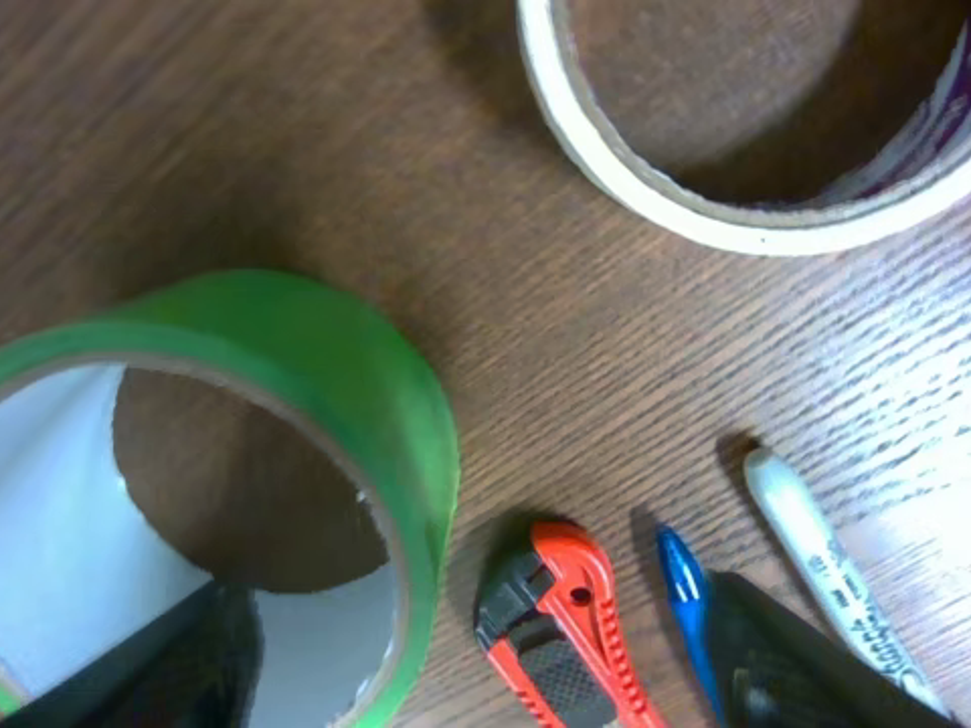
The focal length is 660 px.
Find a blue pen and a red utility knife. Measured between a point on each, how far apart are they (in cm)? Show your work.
Blue pen: at (684, 577), depth ~ 15.2 cm
Red utility knife: at (551, 635), depth ~ 15.6 cm
Difference in the image plane ~ 3.4 cm
Depth difference = 15.6 - 15.2 = 0.4 cm
Total distance = sqrt(difference in the image plane**2 + depth difference**2) = sqrt(3.4**2 + 0.4**2) = 3.4 cm
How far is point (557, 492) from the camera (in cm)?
15.7
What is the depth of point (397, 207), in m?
0.140
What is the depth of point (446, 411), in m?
0.150
